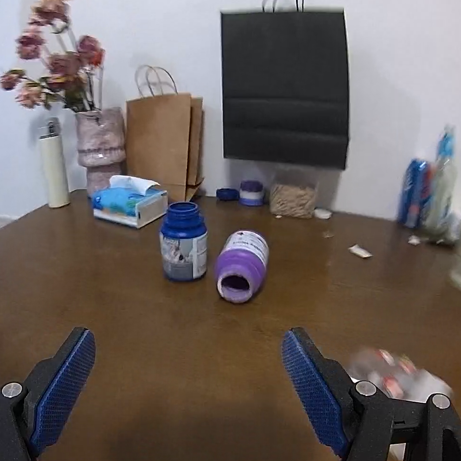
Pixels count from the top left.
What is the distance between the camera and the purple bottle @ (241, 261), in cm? 32.5 cm.
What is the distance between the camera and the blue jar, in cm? 36.2 cm.
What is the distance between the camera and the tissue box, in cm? 56.8 cm.
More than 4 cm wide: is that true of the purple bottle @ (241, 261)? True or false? True.
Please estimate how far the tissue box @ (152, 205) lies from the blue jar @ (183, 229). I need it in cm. 22.4 cm.
